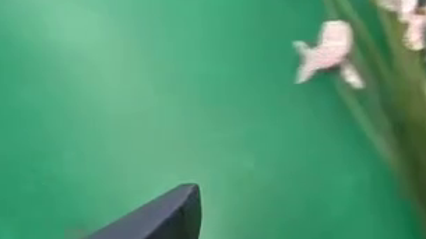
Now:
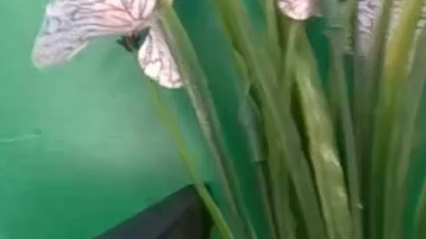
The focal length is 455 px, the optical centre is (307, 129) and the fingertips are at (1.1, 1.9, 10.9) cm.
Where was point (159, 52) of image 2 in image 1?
[353, 71]
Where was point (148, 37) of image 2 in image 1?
[346, 64]
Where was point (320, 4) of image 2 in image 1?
out of view
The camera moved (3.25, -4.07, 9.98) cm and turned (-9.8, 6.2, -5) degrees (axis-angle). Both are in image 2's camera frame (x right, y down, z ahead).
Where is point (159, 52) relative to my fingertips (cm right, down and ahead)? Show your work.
Match in image 1: (353, 71)
Lens distortion: small
Corrected for the turn = (353, 71) rotated by (9.8, -6.2, 5) degrees = (313, -8)
Parallax in x = 313 − 159 = 154 px
Pixels from centre = 313 − 307 = 6 px
Depth = (focal length × move right − pixels from centre × move ahead) / parallax = (455 × 3.25 − 6 × 9.98) / 154 = (1478.75 − 59.88) / 154 = 1418.87 / 154 = 9.2 cm
Right of the camera = (x − centre x) × depth / focal length = (159 − 307) × 9.2 / 455 = -3.0 cm
Down from the camera = (y − centre y) × depth / focal length = (52 − 129) × 9.2 / 455 = -1.6 cm
From the fingertips = (right, down, depth) − fingertips = (-3.0, -1.6, 9.2) − (1.1, 1.9, 10.9) = (-4.1, -3.5, -1.7) cm
Would the fingertips close on that exact spot? no
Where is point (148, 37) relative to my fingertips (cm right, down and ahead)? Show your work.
Match in image 1: (346, 64)
Lens distortion: small
Corrected for the turn = (346, 64) rotated by (9.8, -6.2, 5) degrees = (306, -16)
Parallax in x = 306 − 148 = 158 px
Pixels from centre = 306 − 307 = -1 px
Depth = (focal length × move right − pixels from centre × move ahead) / parallax = (455 × 3.25 − (-1) × 9.98) / 158 = (1478.75 − (-9.98)) / 158 = 1488.73 / 158 = 9.4 cm
Right of the camera = (x − centre x) × depth / focal length = (148 − 307) × 9.4 / 455 = -3.3 cm
Down from the camera = (y − centre y) × depth / focal length = (37 − 129) × 9.4 / 455 = -1.9 cm
From the fingertips = (right, down, depth) − fingertips = (-3.3, -1.9, 9.4) − (1.1, 1.9, 10.9) = (-4.4, -3.8, -1.5) cm
Would the fingertips close on that exact spot? no
